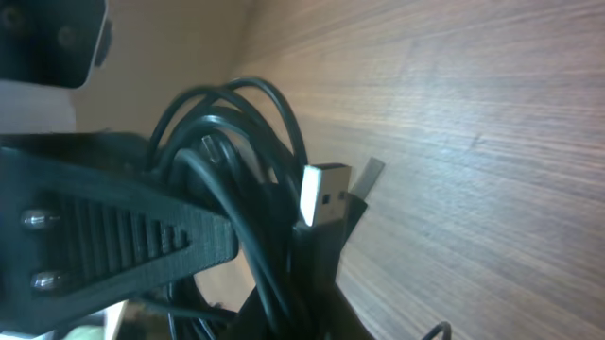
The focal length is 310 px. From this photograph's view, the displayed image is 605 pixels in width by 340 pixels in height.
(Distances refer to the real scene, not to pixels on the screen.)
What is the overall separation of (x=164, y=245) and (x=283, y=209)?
4.0 cm

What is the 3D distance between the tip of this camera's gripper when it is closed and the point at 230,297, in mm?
464

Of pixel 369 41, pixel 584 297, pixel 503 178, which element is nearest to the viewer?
pixel 584 297

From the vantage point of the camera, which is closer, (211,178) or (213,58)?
(211,178)

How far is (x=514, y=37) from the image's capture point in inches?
9.18

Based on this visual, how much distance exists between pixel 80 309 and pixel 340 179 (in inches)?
3.52

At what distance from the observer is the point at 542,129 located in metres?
0.204

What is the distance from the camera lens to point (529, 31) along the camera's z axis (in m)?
0.225

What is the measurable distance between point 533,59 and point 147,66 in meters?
0.762

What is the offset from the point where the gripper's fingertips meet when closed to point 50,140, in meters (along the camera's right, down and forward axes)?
(-0.085, -0.045, 0.009)

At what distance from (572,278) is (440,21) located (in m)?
0.239

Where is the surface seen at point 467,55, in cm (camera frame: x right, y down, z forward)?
(14.5, -9.8, 26.2)

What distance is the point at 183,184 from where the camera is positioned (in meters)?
0.104

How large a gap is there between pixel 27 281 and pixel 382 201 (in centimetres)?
26.3

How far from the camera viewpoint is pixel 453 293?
22.4 centimetres

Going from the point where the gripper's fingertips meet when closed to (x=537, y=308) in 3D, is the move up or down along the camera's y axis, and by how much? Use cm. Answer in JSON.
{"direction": "down", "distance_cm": 4.9}

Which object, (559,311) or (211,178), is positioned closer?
(211,178)

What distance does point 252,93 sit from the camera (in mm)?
645

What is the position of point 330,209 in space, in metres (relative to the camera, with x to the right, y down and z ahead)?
(0.009, 0.011, 0.085)

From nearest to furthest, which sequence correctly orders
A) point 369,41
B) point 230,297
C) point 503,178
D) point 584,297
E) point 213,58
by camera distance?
point 584,297
point 503,178
point 369,41
point 230,297
point 213,58

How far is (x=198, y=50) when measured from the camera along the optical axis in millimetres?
780

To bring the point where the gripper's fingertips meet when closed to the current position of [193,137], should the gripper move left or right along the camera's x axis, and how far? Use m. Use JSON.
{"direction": "left", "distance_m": 0.035}

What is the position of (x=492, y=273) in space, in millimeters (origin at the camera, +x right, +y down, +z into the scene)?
(131, 71, 206)

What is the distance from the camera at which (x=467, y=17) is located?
0.271 m

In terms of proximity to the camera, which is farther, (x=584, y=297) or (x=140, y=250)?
(x=584, y=297)

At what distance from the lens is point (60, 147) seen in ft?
0.325

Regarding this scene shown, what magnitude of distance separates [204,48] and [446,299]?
778 millimetres
